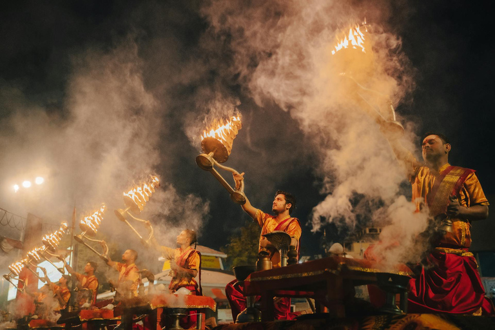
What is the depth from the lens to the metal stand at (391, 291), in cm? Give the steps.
Edges: (392, 273), (392, 313)
Actual size parallel to the image plane ~ 32.7 cm
Size in the image = 313 - 273 = 40 px
Focal length ~ 370 px
Distance from the camera = focal length * actual size / size in the image = 370 * 32.7 / 40 = 302.5 cm
